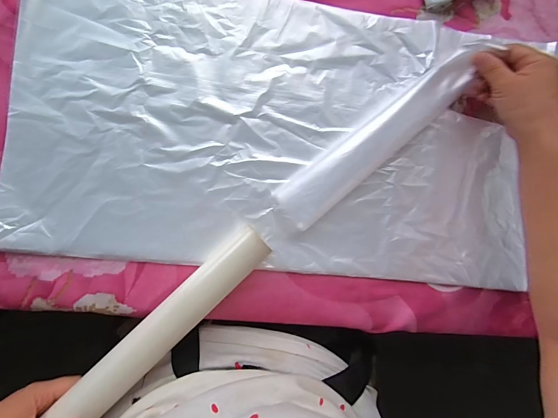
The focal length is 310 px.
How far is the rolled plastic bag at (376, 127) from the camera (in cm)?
34.3
